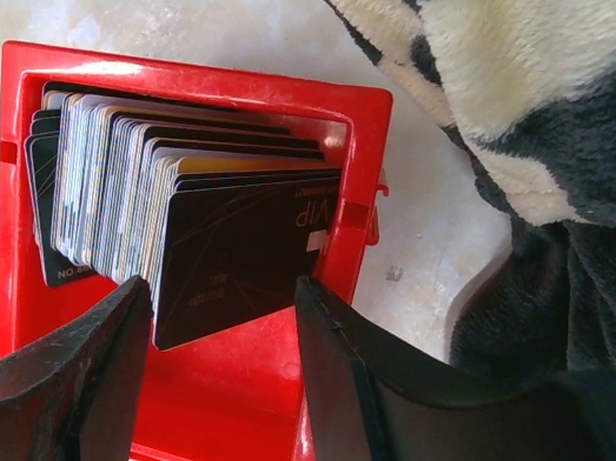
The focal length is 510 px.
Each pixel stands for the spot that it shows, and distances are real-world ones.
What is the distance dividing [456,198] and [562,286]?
54mm

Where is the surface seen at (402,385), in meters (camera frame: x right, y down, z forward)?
(0.013, 0.022, 0.074)

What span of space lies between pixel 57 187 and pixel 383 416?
0.132 meters

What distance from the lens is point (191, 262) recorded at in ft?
0.503

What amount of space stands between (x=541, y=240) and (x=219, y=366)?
0.150 metres

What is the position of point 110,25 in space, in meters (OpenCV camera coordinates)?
(-0.089, -0.092, 0.216)

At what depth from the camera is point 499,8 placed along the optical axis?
0.284 feet

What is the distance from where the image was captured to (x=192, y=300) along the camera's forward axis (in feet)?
0.521

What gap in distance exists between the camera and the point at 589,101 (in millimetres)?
88

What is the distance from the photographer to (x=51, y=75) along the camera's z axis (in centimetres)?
14.6

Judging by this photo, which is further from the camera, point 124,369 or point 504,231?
point 504,231

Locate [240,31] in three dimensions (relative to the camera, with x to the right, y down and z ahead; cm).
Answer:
(-2.9, -8.5, 21.1)

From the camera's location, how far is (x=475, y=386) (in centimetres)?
7.4

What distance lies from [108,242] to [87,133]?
0.115ft

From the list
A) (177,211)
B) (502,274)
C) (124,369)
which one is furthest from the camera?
(502,274)

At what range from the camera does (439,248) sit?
224 mm

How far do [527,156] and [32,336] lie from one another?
17.2cm

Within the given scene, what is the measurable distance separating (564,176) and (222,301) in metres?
0.103

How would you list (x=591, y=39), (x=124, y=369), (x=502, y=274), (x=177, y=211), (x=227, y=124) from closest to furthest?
1. (x=591, y=39)
2. (x=124, y=369)
3. (x=177, y=211)
4. (x=227, y=124)
5. (x=502, y=274)

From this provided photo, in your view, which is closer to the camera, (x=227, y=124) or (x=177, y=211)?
(x=177, y=211)

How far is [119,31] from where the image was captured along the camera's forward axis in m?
0.216

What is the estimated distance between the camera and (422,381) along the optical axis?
0.077 m

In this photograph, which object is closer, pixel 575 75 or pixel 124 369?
pixel 575 75
